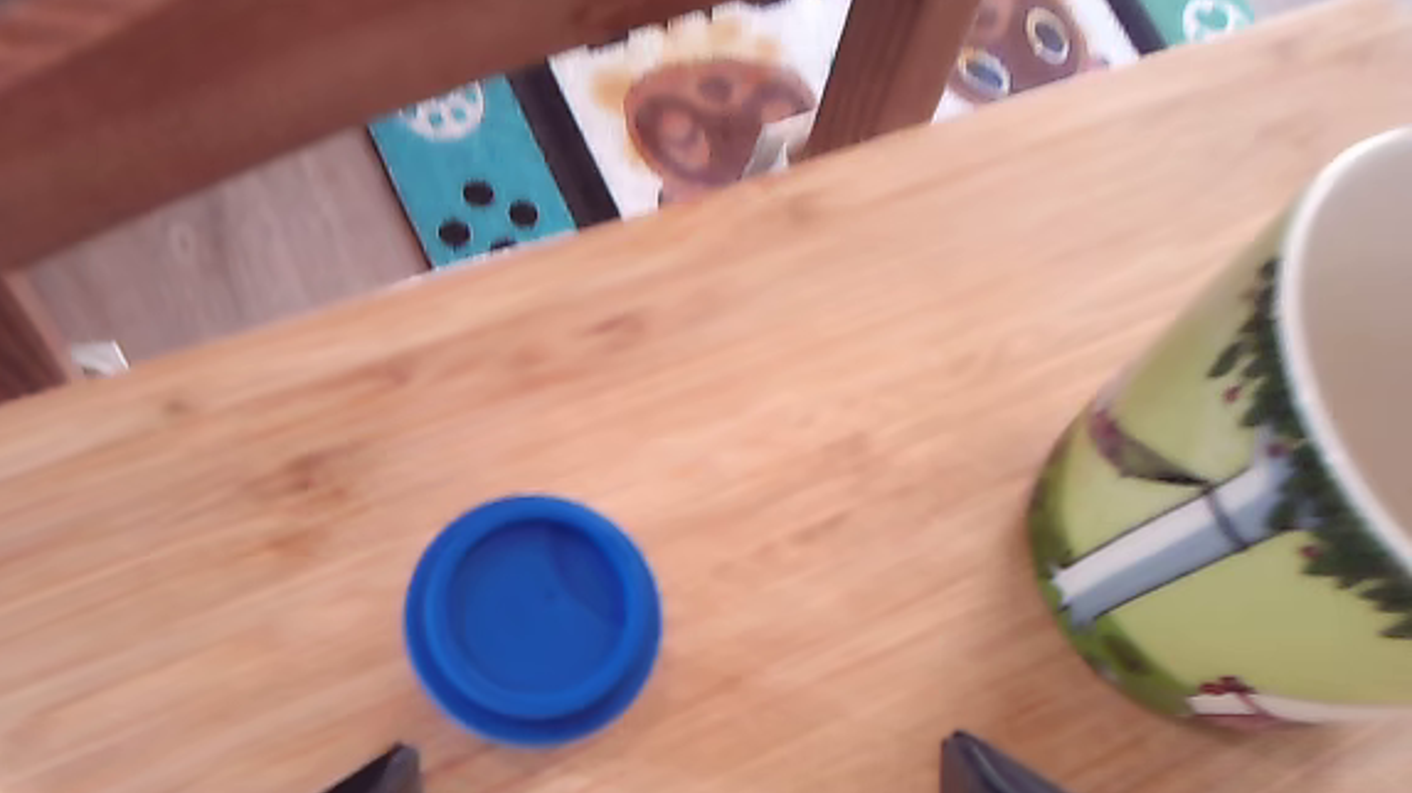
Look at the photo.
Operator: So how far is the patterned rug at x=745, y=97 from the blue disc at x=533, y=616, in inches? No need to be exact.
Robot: Best guess: 42 inches.
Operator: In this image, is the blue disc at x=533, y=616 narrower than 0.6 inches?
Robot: no
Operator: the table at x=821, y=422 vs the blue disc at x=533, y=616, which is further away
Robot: The table is the farther one.
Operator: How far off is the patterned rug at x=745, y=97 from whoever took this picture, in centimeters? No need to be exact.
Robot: Its depth is about 113 centimeters.
